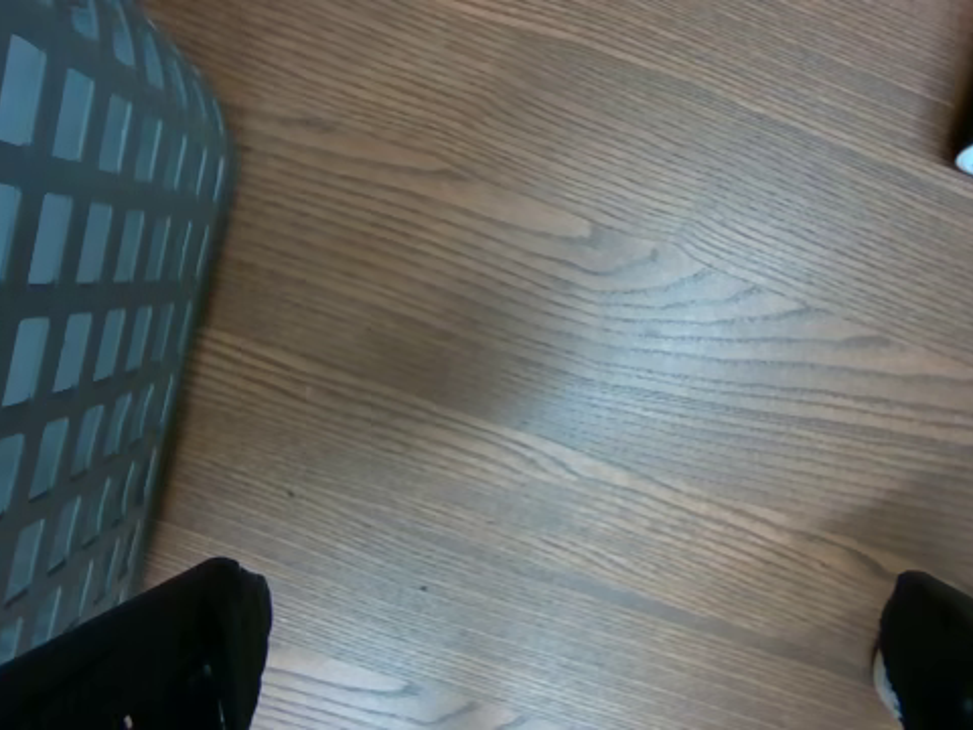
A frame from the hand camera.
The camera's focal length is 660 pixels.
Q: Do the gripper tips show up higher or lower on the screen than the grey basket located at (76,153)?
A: lower
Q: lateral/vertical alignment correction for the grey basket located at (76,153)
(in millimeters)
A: 141 left; 45 up
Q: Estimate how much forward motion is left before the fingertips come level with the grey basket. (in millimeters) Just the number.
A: 124
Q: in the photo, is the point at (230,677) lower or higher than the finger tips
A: lower
